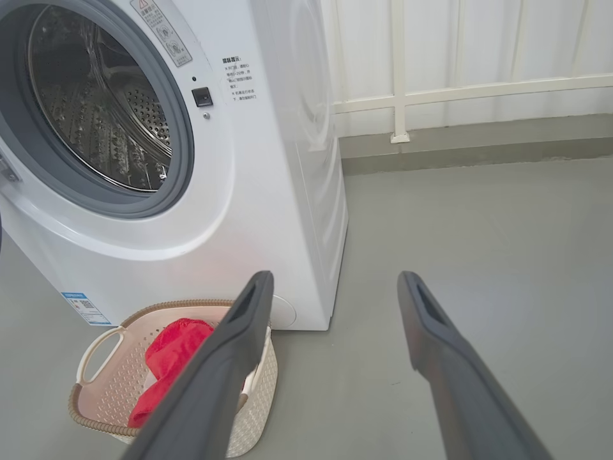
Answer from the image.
[request] Which object, the white railing @ (491,90) or pixel (117,33), has more distance to the camera?
[reply] The white railing @ (491,90).
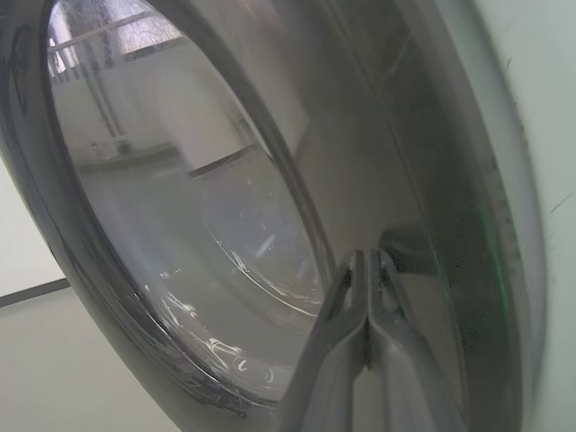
[request] Which object, pixel (82,334) or pixel (74,409), has more distance to the camera?
[reply] Pixel (82,334).
